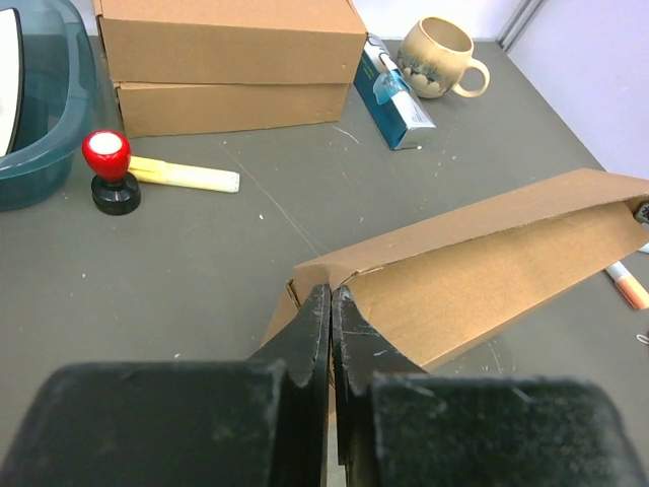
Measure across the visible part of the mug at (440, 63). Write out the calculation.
True size ≈ 11.3 cm
Endpoints: (418, 22), (456, 92)
Apparent size = sqrt((456 - 418)^2 + (92 - 22)^2) = 80 px
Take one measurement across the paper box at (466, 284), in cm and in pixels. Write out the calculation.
True size ≈ 6.8 cm
Endpoints: (442, 215), (485, 339)
Apparent size = sqrt((485 - 442)^2 + (339 - 215)^2) = 131 px
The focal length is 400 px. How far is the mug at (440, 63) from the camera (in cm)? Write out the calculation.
Distance = focal length * true size / apparent size = 400 * 11.3 / 80 = 56.5 cm
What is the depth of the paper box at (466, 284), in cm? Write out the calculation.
Distance = focal length * true size / apparent size = 400 * 6.8 / 131 = 20.8 cm
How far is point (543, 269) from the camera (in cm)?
23.0
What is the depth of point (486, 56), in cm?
73.7
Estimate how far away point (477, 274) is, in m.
0.214
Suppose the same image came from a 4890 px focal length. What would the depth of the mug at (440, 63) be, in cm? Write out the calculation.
Distance = focal length * true size / apparent size = 4890 * 11.3 / 80 = 690.7 cm
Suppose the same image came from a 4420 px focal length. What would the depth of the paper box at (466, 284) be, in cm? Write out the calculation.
Distance = focal length * true size / apparent size = 4420 * 6.8 / 131 = 229.4 cm
